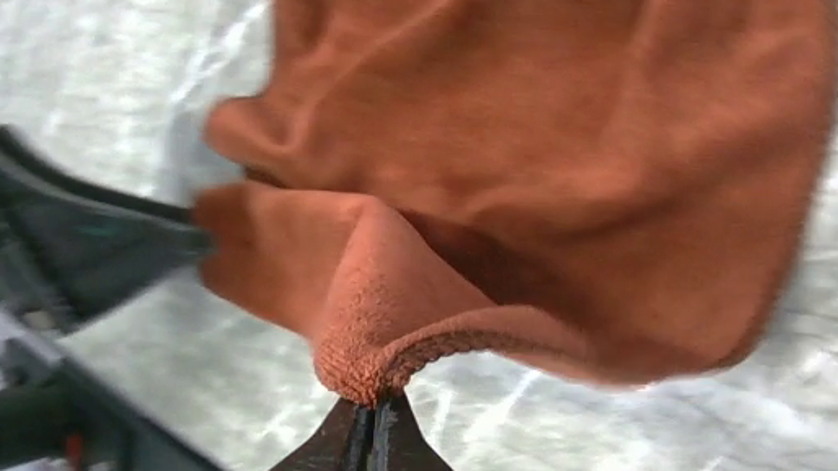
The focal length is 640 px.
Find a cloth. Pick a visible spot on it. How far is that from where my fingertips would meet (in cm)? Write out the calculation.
Where the fingertips would meet: pixel (376, 395), depth ≈ 14.9 cm
Cloth: pixel (537, 147), depth ≈ 26.3 cm
Forward = object depth − fingertip depth = 26.3 − 14.9 = 11.4 cm
Right of the fingertips ≈ 6.2 cm
Down from the fingertips ≈ -8.8 cm
Total distance = √(forward² + right² + down²) = √(11.4² + 6.2² + (-8.8)²) = 15.7 cm
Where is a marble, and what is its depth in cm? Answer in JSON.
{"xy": [105, 35], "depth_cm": 44.6}
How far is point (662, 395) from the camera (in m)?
0.250
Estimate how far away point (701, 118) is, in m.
0.219
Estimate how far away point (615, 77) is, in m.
0.239
